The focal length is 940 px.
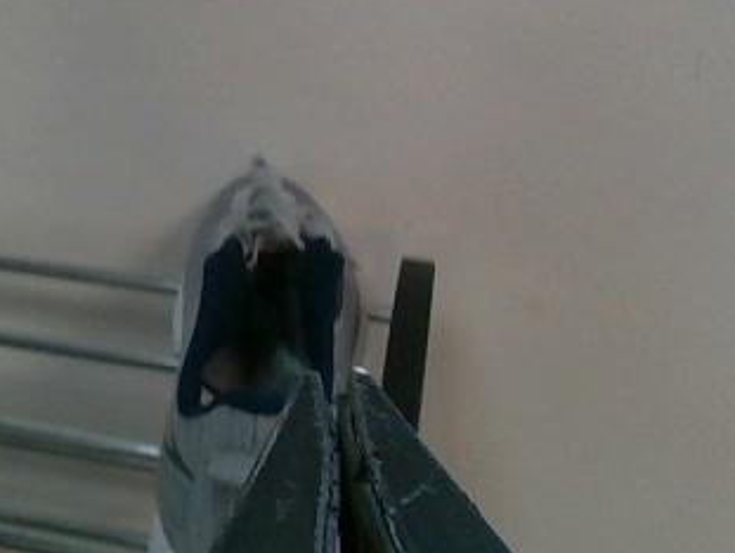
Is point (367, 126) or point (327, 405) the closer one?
point (327, 405)

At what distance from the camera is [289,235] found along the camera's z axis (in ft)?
1.445

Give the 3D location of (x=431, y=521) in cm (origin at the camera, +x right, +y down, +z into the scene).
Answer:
(0.5, 1.9, 7.8)

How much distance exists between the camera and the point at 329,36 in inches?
19.67

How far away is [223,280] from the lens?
42.6cm

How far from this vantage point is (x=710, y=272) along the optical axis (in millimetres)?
584

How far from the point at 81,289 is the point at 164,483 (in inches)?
10.49

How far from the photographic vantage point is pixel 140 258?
1.942ft

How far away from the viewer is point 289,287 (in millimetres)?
435

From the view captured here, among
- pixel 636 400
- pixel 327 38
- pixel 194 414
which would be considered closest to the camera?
pixel 194 414

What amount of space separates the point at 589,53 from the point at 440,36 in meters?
0.078

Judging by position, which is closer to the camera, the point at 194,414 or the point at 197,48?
the point at 194,414

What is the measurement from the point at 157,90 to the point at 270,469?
1.546 feet

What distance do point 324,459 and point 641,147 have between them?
1.587 ft

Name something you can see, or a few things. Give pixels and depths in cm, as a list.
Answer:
- shoe (254, 320): 43.4 cm

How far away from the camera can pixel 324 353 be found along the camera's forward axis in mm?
419

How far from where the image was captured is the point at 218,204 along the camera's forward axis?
54.9 cm

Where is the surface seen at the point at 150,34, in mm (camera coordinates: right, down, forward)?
(-120, -134, 503)
